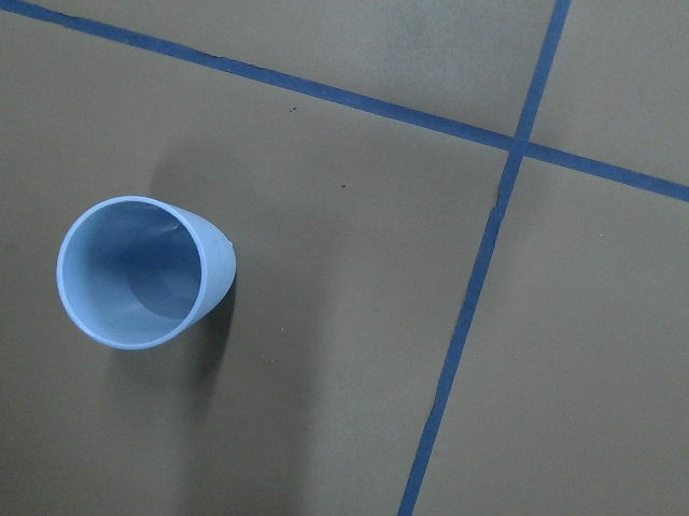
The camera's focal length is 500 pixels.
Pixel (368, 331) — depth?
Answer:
In this image, the depth of pixel (368, 331) is roughly 36 cm.
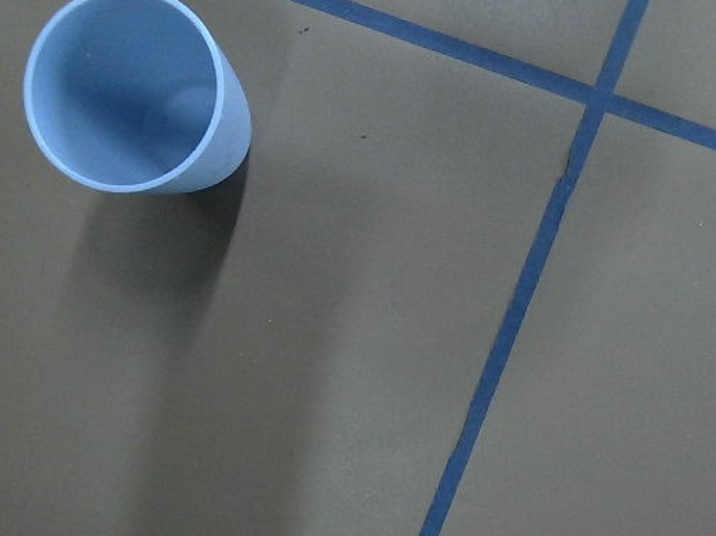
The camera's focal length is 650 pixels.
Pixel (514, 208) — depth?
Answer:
In this image, the depth of pixel (514, 208) is roughly 35 cm.
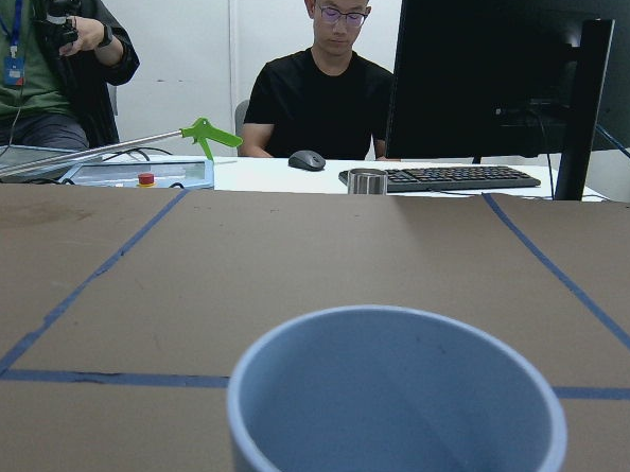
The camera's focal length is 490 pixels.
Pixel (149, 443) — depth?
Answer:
In this image, the depth of pixel (149, 443) is roughly 24 cm.
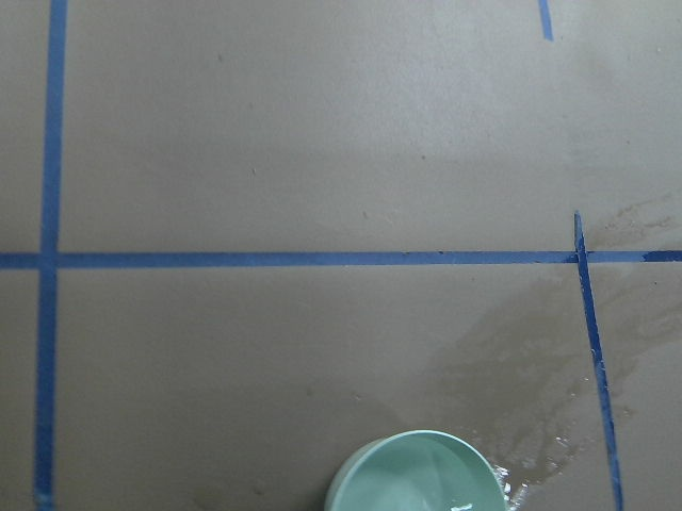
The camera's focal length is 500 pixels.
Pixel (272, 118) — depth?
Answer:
In this image, the depth of pixel (272, 118) is roughly 35 cm.
